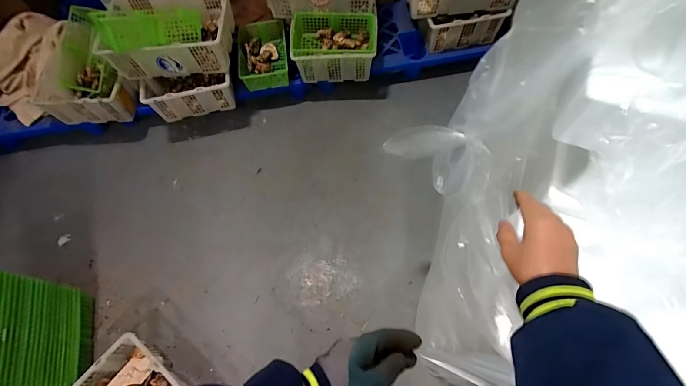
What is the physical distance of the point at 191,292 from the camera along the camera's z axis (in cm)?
128.8

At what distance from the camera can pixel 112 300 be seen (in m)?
1.268

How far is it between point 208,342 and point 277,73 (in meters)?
1.105

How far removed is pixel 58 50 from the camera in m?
1.600

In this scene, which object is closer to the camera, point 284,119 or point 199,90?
point 199,90

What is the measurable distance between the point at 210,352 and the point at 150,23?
3.947ft

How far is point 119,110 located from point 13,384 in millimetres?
1050

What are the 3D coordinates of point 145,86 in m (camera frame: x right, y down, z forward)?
(-0.835, -0.450, 1.411)

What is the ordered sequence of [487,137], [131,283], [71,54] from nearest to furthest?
[487,137], [131,283], [71,54]

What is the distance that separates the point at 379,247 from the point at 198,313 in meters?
0.726

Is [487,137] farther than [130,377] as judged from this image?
No

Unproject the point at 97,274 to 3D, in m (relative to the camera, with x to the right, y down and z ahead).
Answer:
(-0.955, 0.315, 1.295)

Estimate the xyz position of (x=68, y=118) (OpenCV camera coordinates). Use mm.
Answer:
(-1302, -353, 1578)

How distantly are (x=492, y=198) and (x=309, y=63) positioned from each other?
1.094 metres

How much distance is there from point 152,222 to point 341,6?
1237mm

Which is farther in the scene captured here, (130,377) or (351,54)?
(351,54)

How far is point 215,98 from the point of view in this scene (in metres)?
1.419

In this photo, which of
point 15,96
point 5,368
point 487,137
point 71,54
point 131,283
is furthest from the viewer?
point 15,96

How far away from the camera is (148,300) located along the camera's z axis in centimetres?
130.9

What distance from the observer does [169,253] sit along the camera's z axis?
1395 mm

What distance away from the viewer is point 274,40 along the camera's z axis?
1.595 m

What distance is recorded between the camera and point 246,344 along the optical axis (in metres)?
1.146

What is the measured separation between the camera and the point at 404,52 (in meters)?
1.596
